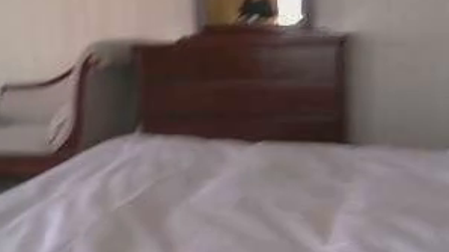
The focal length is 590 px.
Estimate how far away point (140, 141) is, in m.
1.659
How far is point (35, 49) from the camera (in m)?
3.836
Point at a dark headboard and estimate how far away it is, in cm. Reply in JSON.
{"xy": [256, 85], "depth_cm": 305.5}
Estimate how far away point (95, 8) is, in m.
3.652
